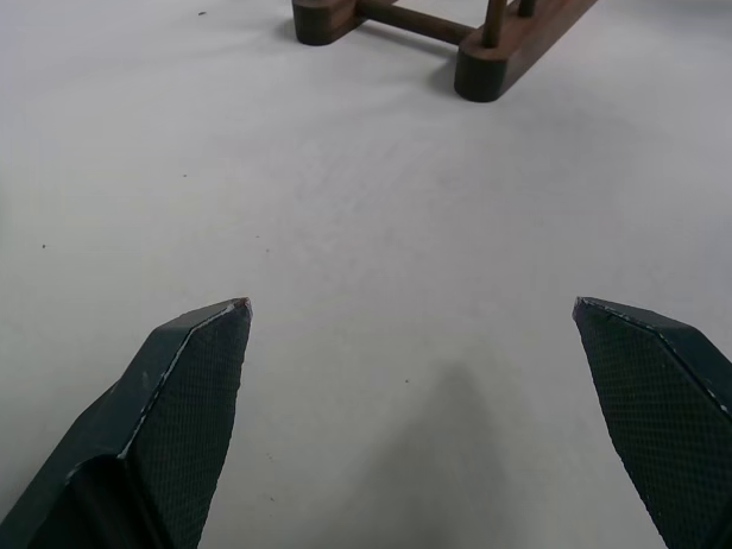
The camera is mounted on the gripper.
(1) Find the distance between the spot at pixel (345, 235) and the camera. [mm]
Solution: 152 mm
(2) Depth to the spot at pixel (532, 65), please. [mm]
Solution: 220 mm
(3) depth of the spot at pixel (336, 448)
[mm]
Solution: 110 mm
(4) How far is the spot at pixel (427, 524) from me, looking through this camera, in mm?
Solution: 99 mm
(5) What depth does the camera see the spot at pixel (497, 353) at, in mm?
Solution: 125 mm
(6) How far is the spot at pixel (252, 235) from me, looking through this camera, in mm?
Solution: 152 mm
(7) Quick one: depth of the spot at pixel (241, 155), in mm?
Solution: 179 mm
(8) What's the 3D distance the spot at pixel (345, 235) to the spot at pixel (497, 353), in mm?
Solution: 60 mm
